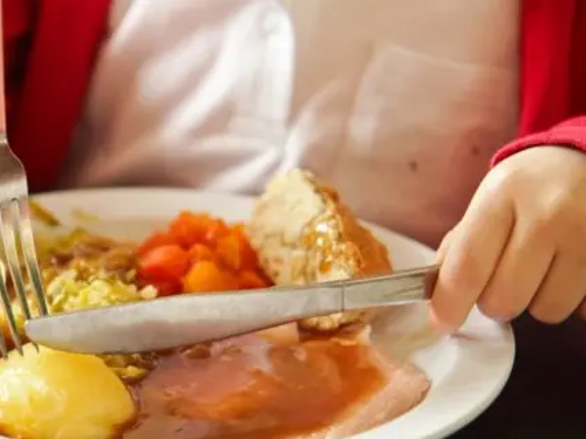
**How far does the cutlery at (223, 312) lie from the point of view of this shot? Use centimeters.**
56.9 centimeters

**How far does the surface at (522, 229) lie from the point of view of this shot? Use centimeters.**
58.5 centimeters

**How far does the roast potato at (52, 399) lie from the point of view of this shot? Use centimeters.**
53.8 centimeters

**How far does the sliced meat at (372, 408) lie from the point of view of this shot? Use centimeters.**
56.0 centimeters

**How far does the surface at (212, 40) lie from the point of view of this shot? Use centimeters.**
76.7 centimeters

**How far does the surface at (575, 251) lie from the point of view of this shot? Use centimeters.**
59.2 centimeters

